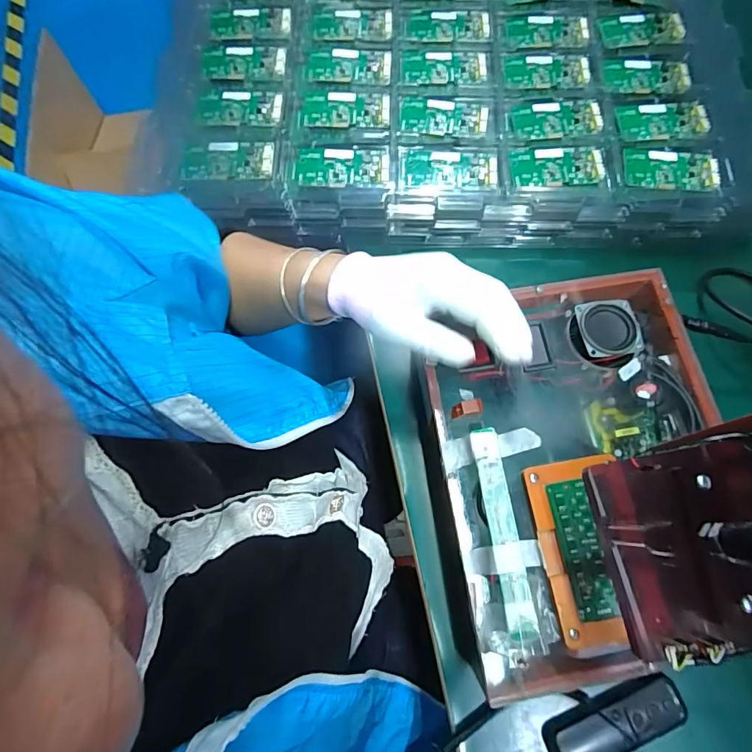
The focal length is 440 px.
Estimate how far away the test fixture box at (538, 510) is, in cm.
37.7
